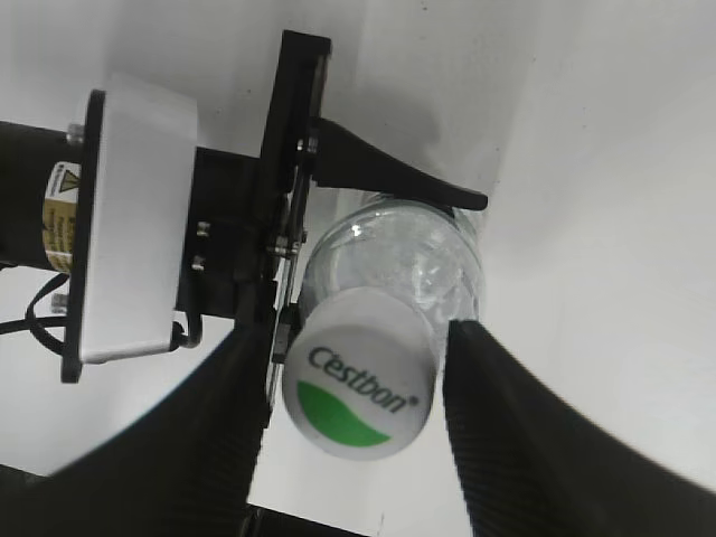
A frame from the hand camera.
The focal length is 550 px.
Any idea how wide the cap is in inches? 1.2 inches
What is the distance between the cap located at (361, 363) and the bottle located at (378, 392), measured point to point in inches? 0.3 inches
